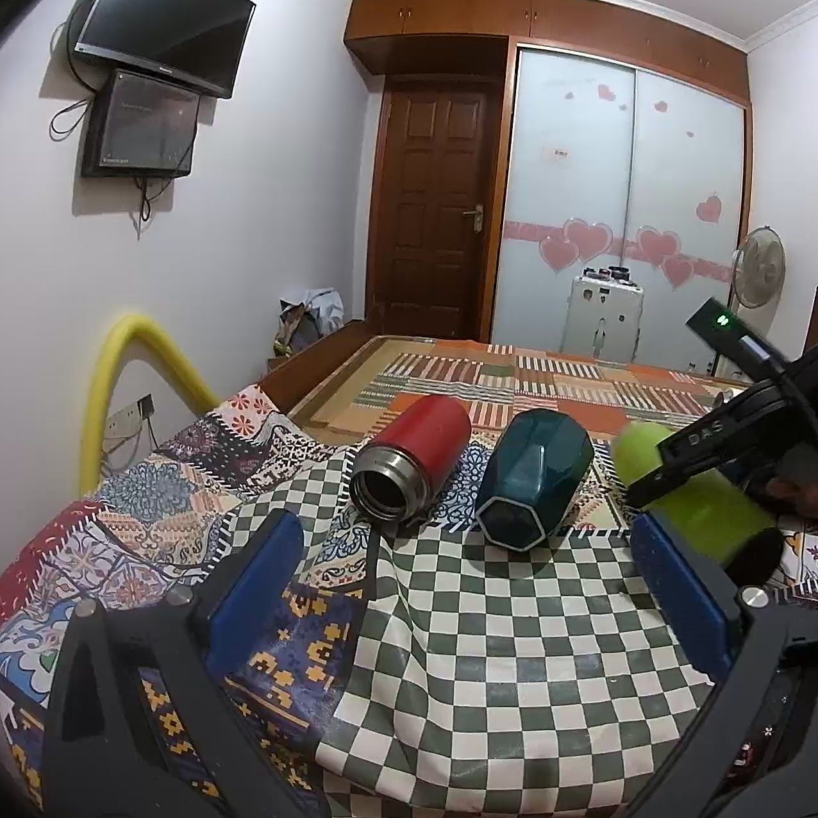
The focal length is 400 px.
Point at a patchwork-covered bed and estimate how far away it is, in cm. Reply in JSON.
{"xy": [563, 377], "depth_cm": 115.7}
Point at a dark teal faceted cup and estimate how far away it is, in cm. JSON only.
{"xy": [531, 480], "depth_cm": 22.5}
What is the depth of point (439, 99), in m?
2.189
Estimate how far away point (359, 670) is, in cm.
14.1
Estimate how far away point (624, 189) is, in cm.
183.0
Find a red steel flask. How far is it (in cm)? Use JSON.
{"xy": [411, 458], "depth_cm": 24.4}
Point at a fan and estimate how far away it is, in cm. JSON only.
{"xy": [758, 268], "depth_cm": 141.6}
